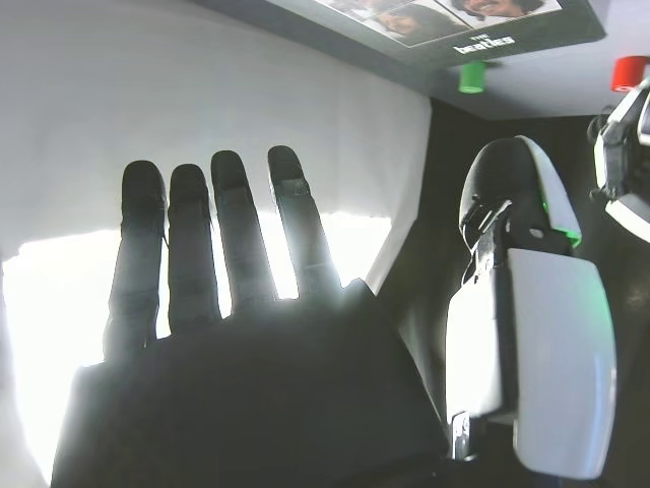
Operator: Which one's nearer, the spot at pixel (x=44, y=98) or the spot at pixel (x=341, y=194)?
Robot: spot at pixel (x=44, y=98)
Operator: From where this photo was taken, how far away is the spot at pixel (x=346, y=118)? I need it in mm. Digits only.
Robot: 472
Operator: At what distance from the camera does the spot at pixel (x=335, y=211) appear? I need it in mm. Digits only.
Robot: 509
